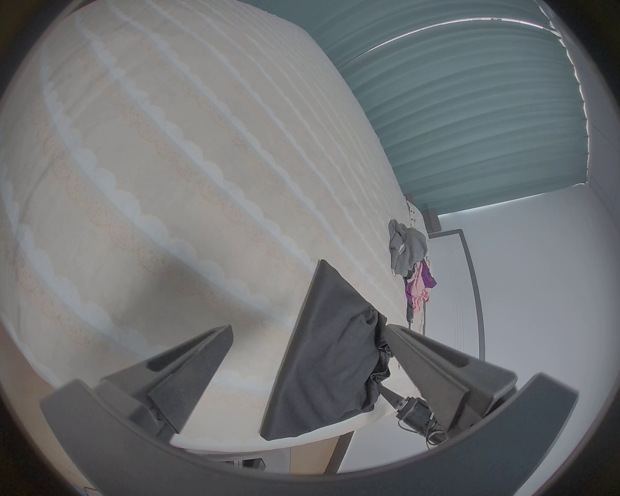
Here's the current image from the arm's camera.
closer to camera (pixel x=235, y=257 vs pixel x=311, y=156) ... pixel x=235, y=257
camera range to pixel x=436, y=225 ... 1.444m
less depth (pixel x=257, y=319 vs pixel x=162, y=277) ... pixel x=162, y=277
